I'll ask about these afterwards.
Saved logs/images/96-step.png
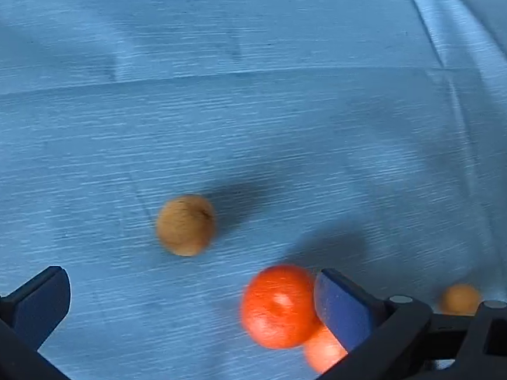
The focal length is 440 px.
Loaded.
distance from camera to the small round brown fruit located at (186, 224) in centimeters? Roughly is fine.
The distance between the lens and the small round brown fruit located at (186, 224) is 18cm.
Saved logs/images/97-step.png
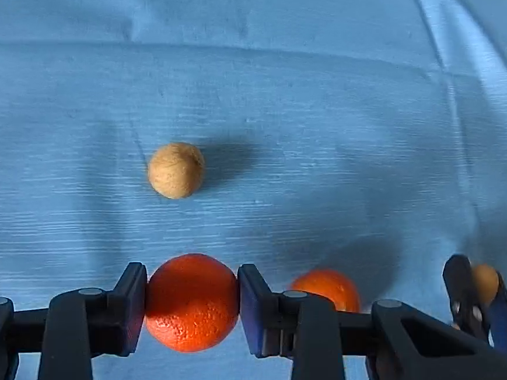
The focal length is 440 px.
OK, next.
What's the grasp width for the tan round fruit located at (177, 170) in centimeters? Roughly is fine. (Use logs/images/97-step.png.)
The real width of the tan round fruit located at (177, 170) is roughly 3cm.
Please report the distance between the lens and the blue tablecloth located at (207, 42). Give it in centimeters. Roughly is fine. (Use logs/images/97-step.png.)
The range from the camera to the blue tablecloth located at (207, 42) is 24cm.
